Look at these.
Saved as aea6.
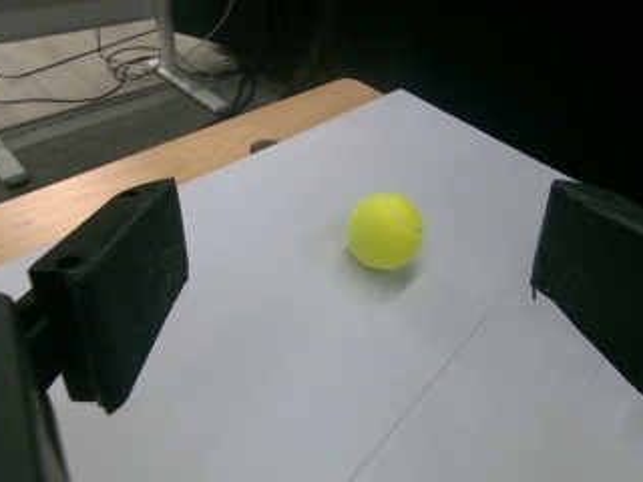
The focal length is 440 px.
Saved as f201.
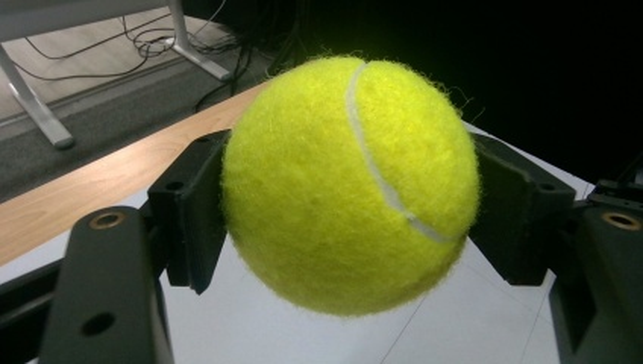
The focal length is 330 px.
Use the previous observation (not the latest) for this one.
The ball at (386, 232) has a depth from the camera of 351 mm.
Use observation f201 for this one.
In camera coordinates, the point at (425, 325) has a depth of 298 mm.
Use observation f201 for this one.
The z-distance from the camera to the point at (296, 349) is 271 mm.
